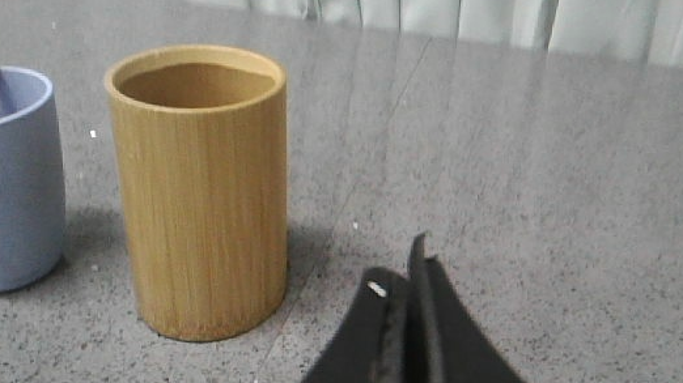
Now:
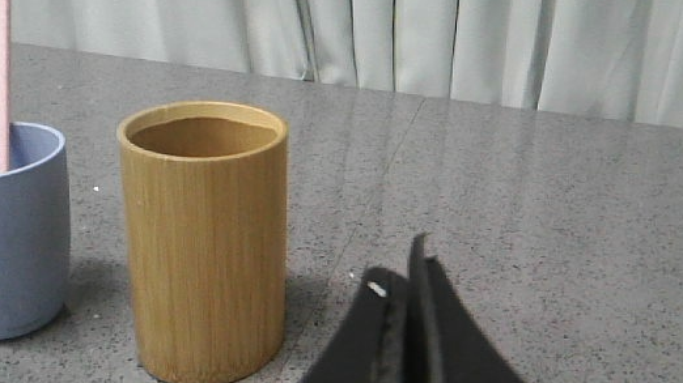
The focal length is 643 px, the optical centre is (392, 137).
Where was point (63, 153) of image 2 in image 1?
[51, 100]
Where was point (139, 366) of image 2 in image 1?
[139, 320]
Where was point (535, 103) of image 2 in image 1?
[546, 42]
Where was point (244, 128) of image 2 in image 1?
[240, 75]
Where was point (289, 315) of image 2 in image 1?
[292, 266]
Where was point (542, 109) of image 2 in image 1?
[553, 49]
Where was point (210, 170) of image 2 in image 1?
[203, 125]
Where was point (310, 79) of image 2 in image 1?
[313, 15]
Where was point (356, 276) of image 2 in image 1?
[360, 228]
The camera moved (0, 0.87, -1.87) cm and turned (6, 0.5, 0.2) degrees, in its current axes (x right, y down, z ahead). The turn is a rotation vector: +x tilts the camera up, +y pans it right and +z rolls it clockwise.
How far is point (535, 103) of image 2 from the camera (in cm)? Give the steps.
Same point in image 1: (546, 42)
Lens distortion: small
With the camera's turn undone = (546, 42) rotated by (-6, -0.5, -0.2) degrees = (538, 110)
Parallax in y = 110 − 103 = 7 px, too small to triangulate
Depth by eye ≈ 79.7 cm
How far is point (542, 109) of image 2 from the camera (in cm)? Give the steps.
Same point in image 1: (553, 49)
Lens distortion: small
With the camera's turn undone = (553, 49) rotated by (-6, -0.5, -0.2) degrees = (545, 116)
Parallax in y = 116 − 109 = 7 px, too small to triangulate
Depth by eye ≈ 78.9 cm
